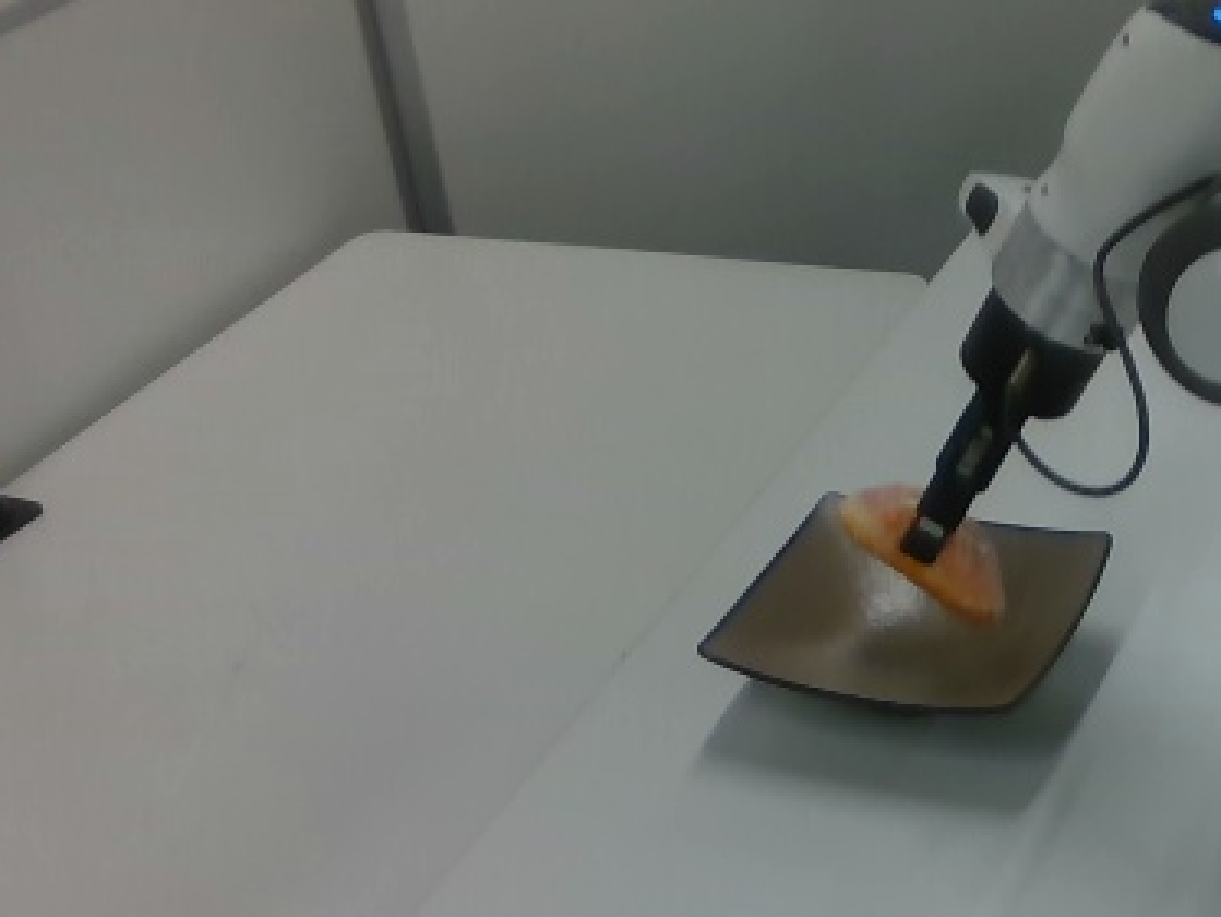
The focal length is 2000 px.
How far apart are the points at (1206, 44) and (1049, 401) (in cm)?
21.7
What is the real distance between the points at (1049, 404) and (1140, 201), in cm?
13.8
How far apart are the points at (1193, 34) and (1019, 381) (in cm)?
21.1
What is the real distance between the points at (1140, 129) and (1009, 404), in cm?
17.7
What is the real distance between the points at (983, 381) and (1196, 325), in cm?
19.2
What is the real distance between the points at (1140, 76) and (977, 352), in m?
0.185
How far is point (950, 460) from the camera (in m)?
1.119
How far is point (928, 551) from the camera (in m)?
1.201
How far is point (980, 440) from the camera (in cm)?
113.0
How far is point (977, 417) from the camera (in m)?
1.129
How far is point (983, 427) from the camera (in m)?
1.132
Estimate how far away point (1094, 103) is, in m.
1.017
